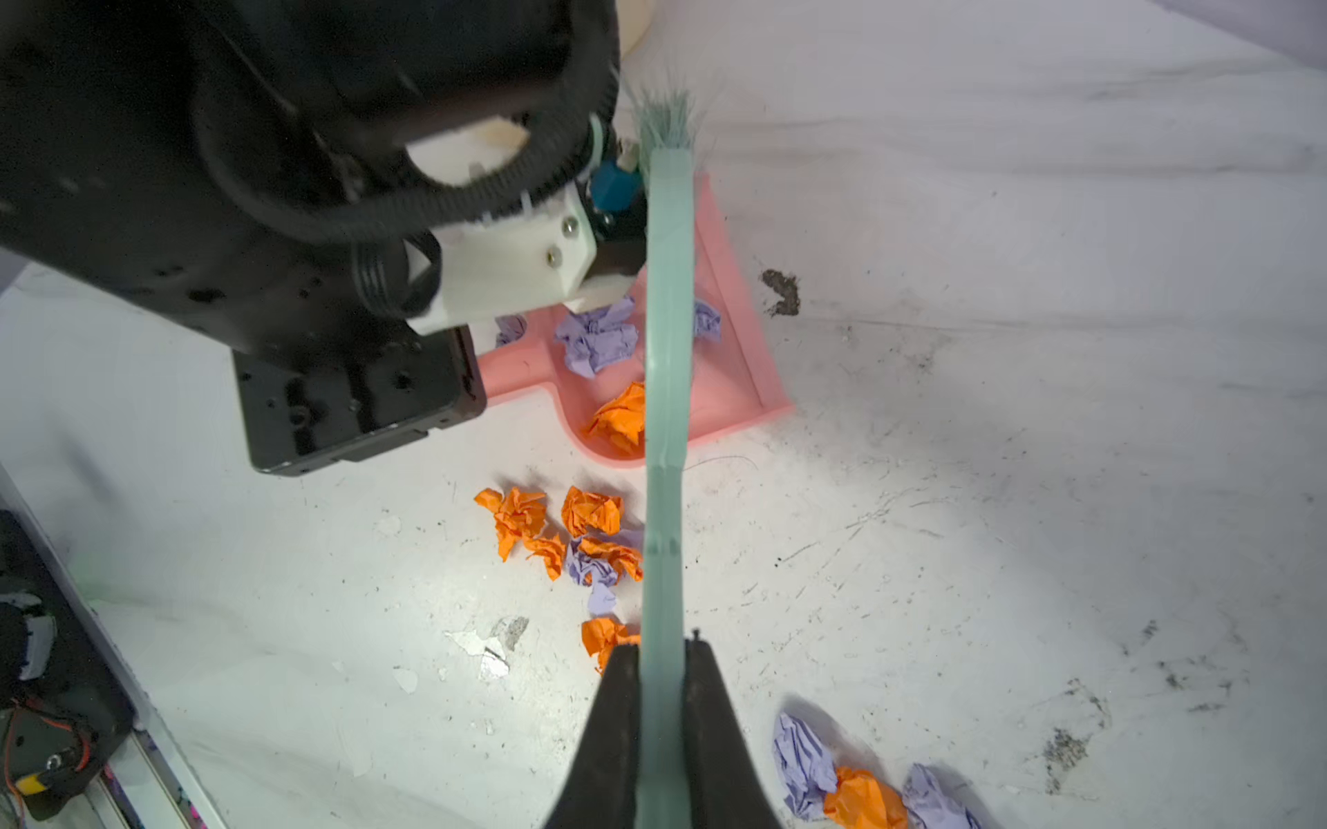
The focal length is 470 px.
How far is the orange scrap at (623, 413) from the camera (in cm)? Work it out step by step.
Actual span ≈ 3.7 cm
Edges: (611, 440), (639, 382)
Apparent span = sqrt((639 - 611)^2 + (440 - 382)^2) = 64 px
Distance from the camera = focal length * actual span / apparent span = 470 * 3.7 / 64 = 27.2 cm
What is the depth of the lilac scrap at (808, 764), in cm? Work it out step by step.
Actual span ≈ 2.7 cm
Edges: (778, 771), (832, 759)
Apparent span = sqrt((832 - 778)^2 + (771 - 759)^2) = 55 px
Distance from the camera = focal length * actual span / apparent span = 470 * 2.7 / 55 = 23.1 cm
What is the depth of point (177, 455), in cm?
32.9
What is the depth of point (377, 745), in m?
0.266
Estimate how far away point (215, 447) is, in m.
0.325
